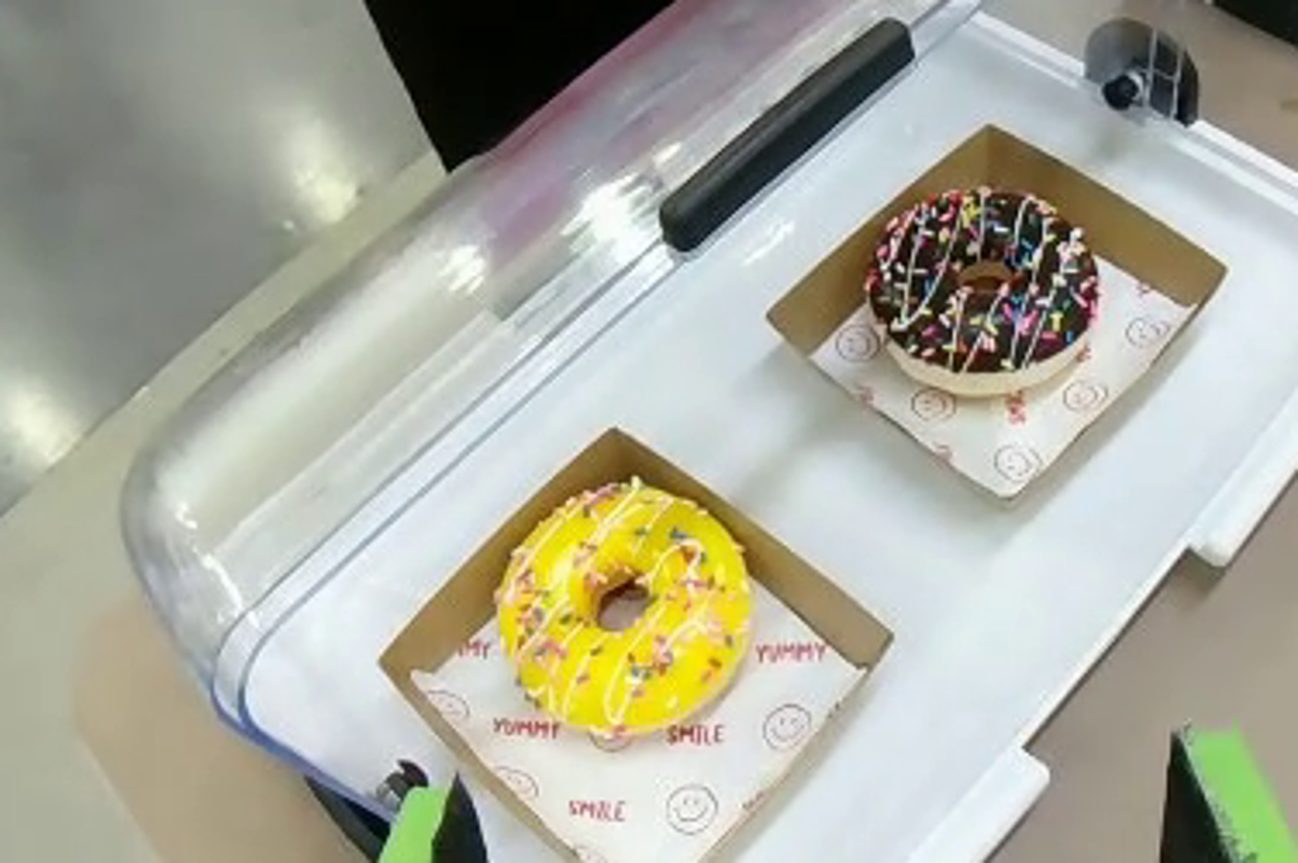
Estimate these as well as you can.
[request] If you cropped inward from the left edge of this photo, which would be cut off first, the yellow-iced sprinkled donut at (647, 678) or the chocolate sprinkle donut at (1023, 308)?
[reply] the yellow-iced sprinkled donut
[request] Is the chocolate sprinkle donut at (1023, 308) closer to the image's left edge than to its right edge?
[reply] no
